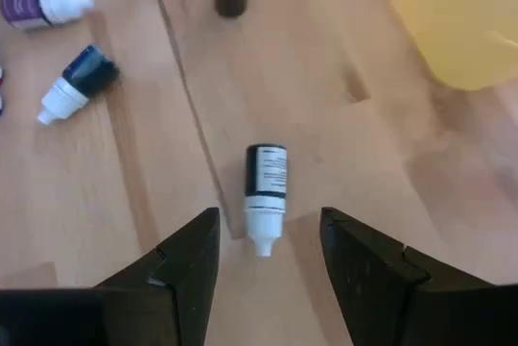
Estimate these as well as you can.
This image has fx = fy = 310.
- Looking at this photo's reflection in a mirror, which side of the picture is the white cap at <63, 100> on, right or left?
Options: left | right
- right
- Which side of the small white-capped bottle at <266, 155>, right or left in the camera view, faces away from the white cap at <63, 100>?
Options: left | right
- right
